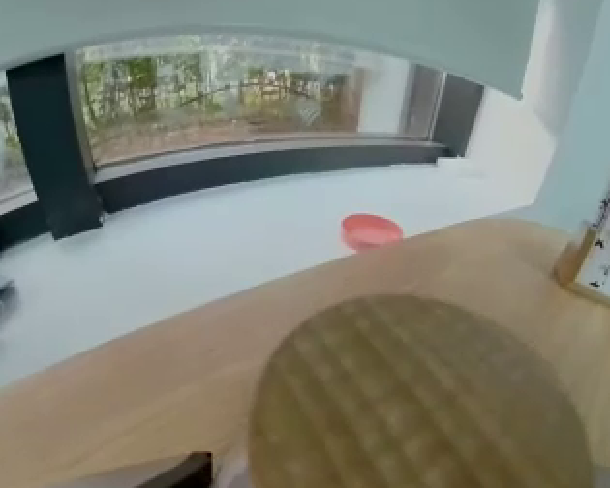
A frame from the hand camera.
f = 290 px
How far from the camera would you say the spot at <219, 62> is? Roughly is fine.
About 23 inches from the camera.
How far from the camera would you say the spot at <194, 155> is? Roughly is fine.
About 21 inches from the camera.
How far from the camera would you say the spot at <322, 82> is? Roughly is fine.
About 28 inches from the camera.
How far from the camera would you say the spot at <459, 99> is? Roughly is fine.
About 30 inches from the camera.
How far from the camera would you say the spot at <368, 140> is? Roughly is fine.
About 28 inches from the camera.
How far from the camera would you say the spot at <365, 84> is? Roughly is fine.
About 30 inches from the camera.
